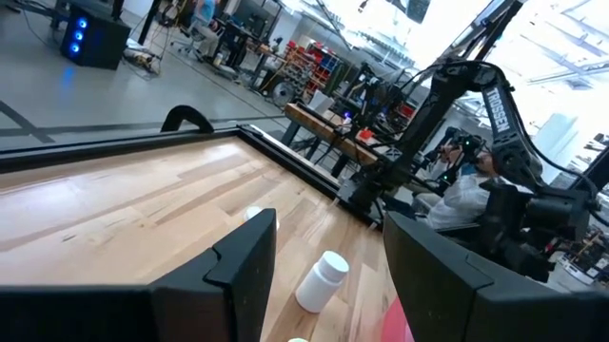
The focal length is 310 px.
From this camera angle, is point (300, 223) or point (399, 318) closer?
point (399, 318)

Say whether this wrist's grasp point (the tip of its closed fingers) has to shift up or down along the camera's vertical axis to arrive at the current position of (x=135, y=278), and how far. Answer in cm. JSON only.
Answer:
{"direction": "down", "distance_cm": 8.2}

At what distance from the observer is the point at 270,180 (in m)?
0.67

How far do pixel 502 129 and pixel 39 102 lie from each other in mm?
2686

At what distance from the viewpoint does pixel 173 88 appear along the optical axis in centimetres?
383.0

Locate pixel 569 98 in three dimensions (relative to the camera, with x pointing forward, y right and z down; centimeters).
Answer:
(429.2, 370.5, -106.5)

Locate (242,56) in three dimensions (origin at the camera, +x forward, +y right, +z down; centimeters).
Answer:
(527.2, -110.2, -201.4)

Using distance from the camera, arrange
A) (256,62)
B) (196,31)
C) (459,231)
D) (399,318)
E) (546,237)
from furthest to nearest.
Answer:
(256,62) > (196,31) > (459,231) > (546,237) > (399,318)

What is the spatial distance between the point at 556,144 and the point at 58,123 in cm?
573.9

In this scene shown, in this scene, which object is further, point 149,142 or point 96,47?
point 96,47

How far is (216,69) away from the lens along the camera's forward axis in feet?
18.28

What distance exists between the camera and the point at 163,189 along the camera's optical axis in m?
0.44

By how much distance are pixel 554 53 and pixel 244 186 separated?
5.23m

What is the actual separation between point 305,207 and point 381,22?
5.00 m

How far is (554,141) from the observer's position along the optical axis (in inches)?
173.11

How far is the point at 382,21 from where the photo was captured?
4825 mm

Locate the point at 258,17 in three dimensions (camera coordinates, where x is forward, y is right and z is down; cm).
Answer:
(499.5, -78.4, -254.9)

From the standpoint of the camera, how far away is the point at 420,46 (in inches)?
186.29

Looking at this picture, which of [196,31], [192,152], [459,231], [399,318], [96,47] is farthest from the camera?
[196,31]

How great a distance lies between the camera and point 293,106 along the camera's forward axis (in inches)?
72.50

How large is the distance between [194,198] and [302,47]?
486.0 centimetres

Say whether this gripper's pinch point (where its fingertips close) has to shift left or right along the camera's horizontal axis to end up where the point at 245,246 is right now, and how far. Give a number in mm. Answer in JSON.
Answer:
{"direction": "left", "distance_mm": 25}

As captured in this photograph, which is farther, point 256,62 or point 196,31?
point 256,62

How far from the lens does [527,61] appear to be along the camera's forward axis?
436.8 cm

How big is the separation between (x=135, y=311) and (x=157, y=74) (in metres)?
4.55

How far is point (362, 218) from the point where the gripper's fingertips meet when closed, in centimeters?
67.4

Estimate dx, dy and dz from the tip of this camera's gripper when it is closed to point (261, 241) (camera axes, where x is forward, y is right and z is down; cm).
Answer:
(-2.9, -2.2, -0.1)
